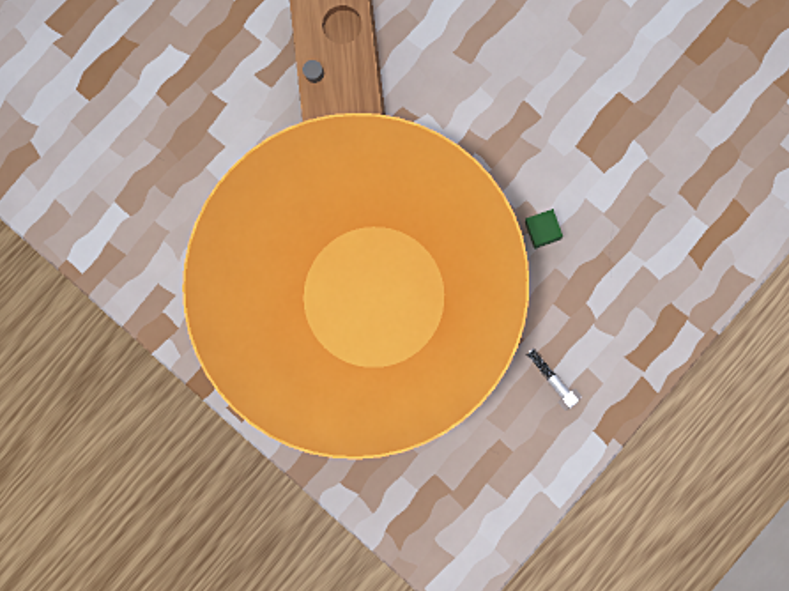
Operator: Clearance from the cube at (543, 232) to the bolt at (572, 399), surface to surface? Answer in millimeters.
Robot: 80
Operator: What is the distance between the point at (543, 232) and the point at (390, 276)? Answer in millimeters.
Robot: 130
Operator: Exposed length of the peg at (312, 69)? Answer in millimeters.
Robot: 11
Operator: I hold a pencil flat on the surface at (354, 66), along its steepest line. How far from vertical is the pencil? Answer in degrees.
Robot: 90
